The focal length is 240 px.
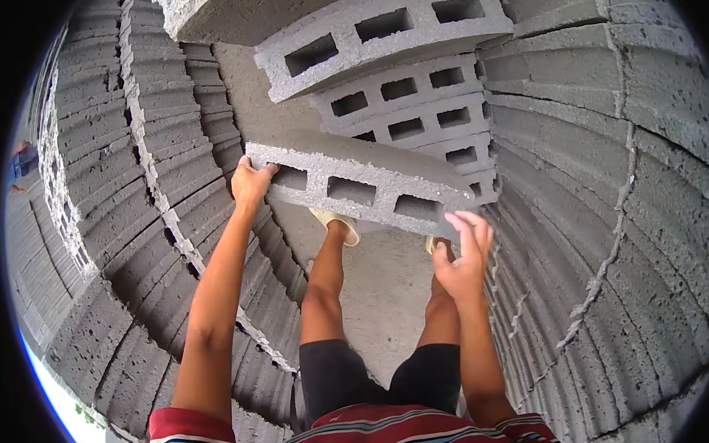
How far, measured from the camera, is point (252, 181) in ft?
1.16

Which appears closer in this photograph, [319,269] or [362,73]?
[362,73]

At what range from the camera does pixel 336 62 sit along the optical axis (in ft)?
0.95

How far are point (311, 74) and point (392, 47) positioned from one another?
0.12 meters

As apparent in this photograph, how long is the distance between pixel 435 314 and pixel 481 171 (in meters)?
0.37

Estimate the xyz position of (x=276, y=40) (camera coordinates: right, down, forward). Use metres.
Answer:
(-0.126, -0.277, 0.275)

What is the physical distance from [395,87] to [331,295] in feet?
1.99

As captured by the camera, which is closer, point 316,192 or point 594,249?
point 594,249

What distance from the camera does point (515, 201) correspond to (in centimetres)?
47.4

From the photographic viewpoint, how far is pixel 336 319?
1.707 ft

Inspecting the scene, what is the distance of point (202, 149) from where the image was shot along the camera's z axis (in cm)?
49.4

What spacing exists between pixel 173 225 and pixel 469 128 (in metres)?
0.69

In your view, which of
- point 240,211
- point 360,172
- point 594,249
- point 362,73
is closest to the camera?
point 594,249

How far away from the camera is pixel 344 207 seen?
40.3cm

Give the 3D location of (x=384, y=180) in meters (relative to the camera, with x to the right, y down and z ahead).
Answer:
(0.045, -0.064, 0.366)

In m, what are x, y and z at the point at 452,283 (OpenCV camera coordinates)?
(0.126, 0.080, 0.286)

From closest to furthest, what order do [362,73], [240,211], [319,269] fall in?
[240,211]
[362,73]
[319,269]

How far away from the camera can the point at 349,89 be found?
0.49 m

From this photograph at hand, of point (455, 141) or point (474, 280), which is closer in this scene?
point (474, 280)

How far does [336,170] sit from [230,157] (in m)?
0.47

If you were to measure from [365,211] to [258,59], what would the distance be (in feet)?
1.03

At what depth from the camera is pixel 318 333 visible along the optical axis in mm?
484

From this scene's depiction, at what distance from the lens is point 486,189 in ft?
1.85
